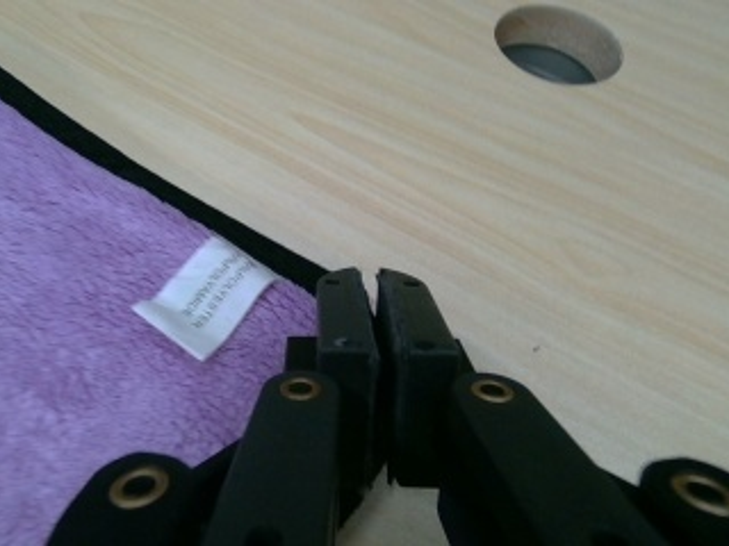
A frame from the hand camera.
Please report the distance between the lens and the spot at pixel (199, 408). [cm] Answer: 10.3 cm
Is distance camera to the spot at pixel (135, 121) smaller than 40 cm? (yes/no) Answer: yes
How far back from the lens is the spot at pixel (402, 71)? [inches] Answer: 7.3 in
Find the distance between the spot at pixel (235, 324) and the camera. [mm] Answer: 115 mm
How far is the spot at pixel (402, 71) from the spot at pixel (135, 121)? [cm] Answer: 9.7 cm
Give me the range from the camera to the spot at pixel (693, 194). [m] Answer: 0.169 m
